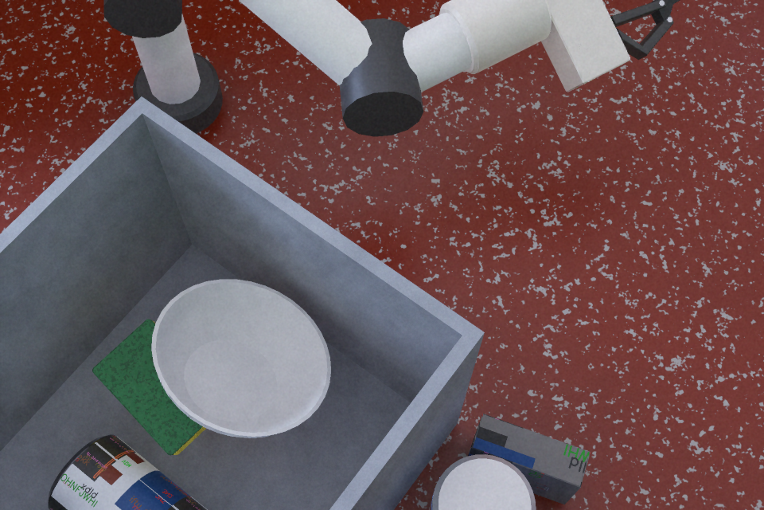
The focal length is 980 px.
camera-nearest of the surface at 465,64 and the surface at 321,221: the surface at 321,221
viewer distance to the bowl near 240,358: 30.2 inches
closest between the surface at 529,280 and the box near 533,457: the box near 533,457
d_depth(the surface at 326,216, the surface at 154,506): 7.4 inches
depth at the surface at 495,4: 29.8 inches
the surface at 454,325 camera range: 25.1 inches
